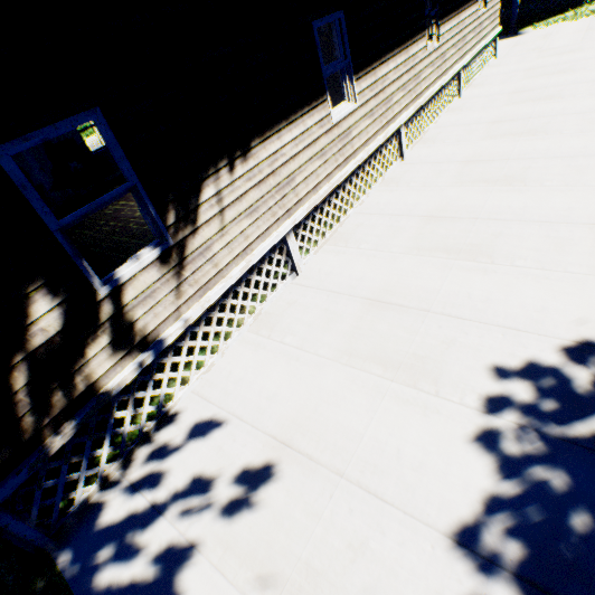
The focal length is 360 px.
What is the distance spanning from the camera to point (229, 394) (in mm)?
4866

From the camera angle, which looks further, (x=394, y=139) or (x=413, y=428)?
(x=394, y=139)

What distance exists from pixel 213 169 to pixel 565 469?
484 cm

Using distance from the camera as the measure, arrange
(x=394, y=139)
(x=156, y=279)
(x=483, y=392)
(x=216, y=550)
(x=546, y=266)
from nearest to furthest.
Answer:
1. (x=216, y=550)
2. (x=483, y=392)
3. (x=156, y=279)
4. (x=546, y=266)
5. (x=394, y=139)

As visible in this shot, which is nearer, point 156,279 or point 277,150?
point 156,279

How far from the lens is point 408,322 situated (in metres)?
4.98

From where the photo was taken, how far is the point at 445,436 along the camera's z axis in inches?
146

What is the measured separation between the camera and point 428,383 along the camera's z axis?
165 inches

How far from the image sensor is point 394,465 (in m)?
3.62

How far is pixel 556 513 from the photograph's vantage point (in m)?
3.02

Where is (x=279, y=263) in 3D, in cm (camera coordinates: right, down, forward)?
(-37, -70, 709)

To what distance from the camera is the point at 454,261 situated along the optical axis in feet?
18.7

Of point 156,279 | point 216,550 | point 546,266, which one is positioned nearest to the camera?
point 216,550

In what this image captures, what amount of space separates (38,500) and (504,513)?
14.7 feet

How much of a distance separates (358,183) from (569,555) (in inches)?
263

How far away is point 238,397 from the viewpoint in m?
4.78

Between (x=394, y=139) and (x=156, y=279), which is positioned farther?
(x=394, y=139)

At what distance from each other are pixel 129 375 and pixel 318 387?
225 cm

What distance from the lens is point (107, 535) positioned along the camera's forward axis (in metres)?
3.85

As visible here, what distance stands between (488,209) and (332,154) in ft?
9.83

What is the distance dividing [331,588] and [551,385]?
9.41 ft

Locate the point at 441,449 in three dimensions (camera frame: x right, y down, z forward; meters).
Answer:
(1.40, 1.47, 3.62)

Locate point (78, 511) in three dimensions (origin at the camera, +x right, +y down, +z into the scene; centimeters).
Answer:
(-250, 243, 412)
